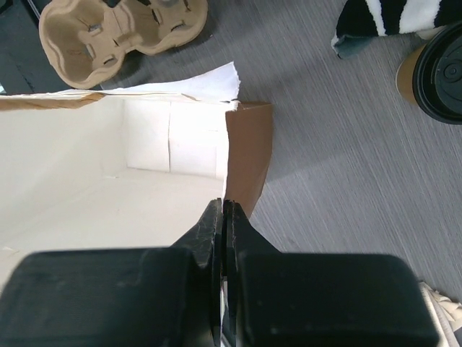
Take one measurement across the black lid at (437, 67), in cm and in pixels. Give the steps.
True size ≈ 7.1 cm
Edges: (437, 35), (437, 119)
Apparent size = 119 − 35 = 84 px
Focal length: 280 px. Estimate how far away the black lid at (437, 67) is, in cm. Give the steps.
Depth = focal length × true size ÷ apparent size = 280 × 7.1 ÷ 84 = 23.7 cm
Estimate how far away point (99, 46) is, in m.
0.381
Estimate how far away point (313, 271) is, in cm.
3.4
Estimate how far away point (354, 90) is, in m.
0.342
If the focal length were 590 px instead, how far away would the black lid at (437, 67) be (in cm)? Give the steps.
Depth = focal length × true size ÷ apparent size = 590 × 7.1 ÷ 84 = 49.9 cm
